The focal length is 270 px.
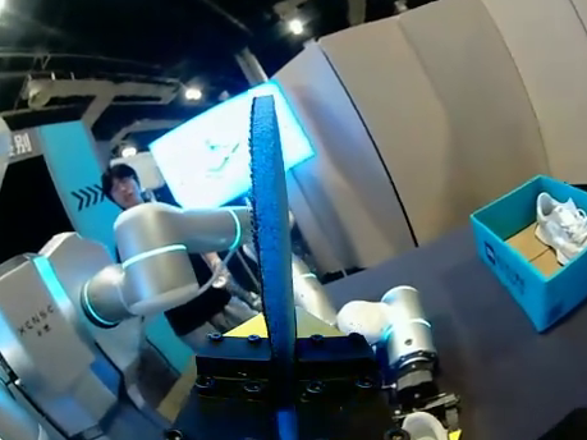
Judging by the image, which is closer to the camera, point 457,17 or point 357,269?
point 457,17

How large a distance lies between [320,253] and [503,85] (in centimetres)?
223.0

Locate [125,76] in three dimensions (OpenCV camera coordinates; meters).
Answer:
(-3.104, -2.646, 3.755)

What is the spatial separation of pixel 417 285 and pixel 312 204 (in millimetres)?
1612

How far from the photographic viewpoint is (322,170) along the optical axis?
2061 mm

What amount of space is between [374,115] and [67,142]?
2743 mm

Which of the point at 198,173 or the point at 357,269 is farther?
the point at 357,269

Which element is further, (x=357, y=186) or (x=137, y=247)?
(x=357, y=186)

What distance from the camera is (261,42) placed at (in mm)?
4459

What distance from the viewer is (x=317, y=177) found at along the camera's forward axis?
2118 mm

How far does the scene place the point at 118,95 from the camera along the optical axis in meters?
3.758

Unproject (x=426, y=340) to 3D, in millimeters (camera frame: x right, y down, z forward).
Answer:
(249, 228, 425)

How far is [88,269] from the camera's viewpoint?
48.5cm

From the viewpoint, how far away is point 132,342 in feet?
1.726

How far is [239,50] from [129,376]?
5.587 meters

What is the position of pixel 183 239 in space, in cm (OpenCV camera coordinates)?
(-19.5, 3.6, 44.9)

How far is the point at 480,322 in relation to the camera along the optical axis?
472mm

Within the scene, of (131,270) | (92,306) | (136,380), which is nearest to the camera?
(131,270)

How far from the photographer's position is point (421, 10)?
1401 mm

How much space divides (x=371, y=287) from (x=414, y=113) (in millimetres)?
1380

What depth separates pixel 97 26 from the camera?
7.710 ft

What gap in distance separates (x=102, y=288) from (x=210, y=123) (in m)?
1.559

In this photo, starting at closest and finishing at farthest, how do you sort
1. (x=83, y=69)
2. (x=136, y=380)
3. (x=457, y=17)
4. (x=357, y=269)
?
(x=136, y=380), (x=457, y=17), (x=357, y=269), (x=83, y=69)
